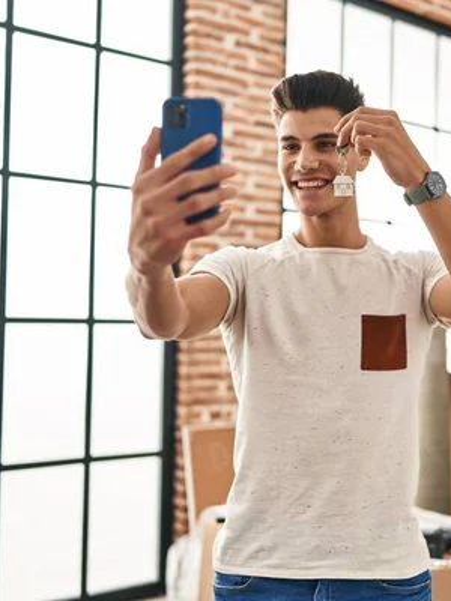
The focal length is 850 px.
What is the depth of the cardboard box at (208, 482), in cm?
309.6
